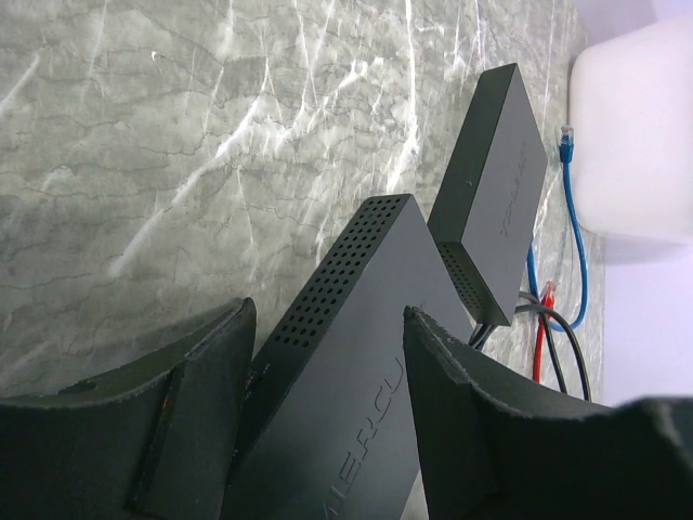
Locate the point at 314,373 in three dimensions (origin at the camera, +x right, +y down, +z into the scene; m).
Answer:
(-0.010, 0.038, 0.146)

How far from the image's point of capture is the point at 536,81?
1.359 feet

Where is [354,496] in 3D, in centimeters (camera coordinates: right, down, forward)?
(0.4, 9.0, 16.3)

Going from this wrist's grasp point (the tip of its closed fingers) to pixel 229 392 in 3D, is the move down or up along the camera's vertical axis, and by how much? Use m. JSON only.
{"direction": "down", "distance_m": 0.019}

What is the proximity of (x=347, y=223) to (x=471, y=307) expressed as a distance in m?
0.136

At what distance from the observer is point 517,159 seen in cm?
29.7

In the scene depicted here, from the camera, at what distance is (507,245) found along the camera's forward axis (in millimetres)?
284

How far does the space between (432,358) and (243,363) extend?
0.062 meters

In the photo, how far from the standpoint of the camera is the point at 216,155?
0.144 m

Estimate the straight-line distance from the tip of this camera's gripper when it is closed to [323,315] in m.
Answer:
0.008

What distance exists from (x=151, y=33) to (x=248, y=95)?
0.037 m

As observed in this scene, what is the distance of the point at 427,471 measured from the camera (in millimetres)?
108

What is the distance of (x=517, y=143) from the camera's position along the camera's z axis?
0.973ft

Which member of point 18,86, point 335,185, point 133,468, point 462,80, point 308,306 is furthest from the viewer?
point 462,80

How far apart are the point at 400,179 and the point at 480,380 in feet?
0.534

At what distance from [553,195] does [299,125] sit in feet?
1.266

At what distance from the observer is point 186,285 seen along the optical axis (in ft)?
0.445

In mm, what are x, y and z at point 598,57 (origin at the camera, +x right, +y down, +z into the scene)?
(296, -239, 489)

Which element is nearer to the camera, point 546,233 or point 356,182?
point 356,182

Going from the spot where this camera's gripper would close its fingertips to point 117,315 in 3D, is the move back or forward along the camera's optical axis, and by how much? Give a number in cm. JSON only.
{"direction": "back", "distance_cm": 3.0}

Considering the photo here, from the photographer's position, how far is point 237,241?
0.150 metres

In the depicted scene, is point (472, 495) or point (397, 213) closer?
point (472, 495)

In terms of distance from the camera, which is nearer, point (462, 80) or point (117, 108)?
point (117, 108)

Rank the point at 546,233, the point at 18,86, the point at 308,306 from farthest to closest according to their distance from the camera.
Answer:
the point at 546,233 → the point at 308,306 → the point at 18,86

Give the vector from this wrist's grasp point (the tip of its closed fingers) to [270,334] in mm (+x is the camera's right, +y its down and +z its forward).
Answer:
(-23, 10, 13)

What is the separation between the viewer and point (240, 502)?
124mm

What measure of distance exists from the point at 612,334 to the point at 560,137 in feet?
1.428
